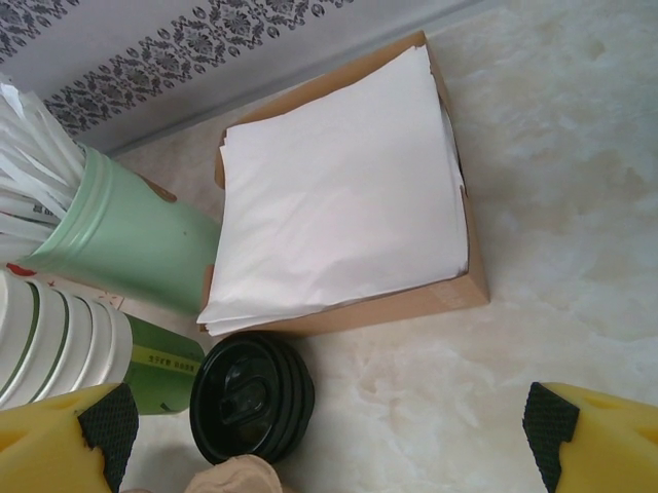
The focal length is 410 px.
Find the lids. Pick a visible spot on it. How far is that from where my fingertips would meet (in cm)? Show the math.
Where the fingertips would meet: at (331, 403), depth ~ 9.3 cm
Lids: at (252, 395), depth ~ 29.5 cm
Forward = object depth - fingertip depth = 29.5 - 9.3 = 20.2 cm
Right of the fingertips ~ -5.7 cm
Down from the fingertips ~ 7.1 cm
Total distance = sqrt(forward**2 + right**2 + down**2) = sqrt(20.2**2 + (-5.7)**2 + 7.1**2) = 22.2 cm
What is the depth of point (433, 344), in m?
0.272
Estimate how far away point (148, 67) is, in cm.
51.7
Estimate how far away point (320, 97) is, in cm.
35.7
